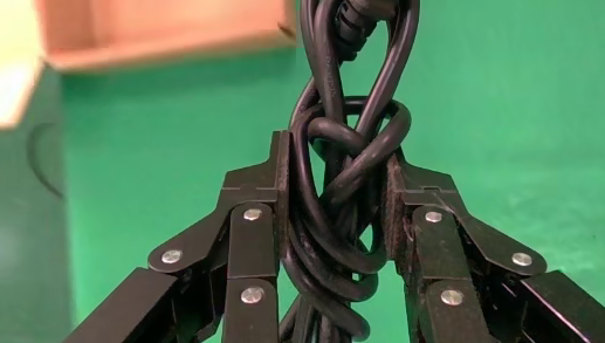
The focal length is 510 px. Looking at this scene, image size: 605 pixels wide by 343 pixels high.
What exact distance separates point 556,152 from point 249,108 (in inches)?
8.74

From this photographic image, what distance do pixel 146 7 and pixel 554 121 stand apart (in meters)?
0.31

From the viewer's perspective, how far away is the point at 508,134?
0.35 m

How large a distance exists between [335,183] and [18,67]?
35.5cm

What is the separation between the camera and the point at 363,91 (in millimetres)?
372

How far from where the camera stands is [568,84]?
1.130 ft

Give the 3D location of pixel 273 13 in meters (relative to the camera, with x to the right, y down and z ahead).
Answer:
(-0.021, -0.117, 0.372)

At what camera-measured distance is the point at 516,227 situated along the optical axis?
0.36m

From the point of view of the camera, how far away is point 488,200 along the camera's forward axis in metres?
0.36

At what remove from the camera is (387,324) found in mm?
385

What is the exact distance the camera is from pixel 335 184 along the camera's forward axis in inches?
5.92

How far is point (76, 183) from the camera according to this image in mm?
417

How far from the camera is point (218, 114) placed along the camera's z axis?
1.282 ft

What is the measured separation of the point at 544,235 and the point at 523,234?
1.4 centimetres

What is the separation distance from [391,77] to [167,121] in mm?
285

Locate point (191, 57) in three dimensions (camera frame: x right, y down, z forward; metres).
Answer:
(-0.084, -0.086, 0.383)

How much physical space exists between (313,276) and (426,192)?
0.142ft

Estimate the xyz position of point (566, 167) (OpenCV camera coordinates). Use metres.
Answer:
(0.184, -0.003, 0.351)
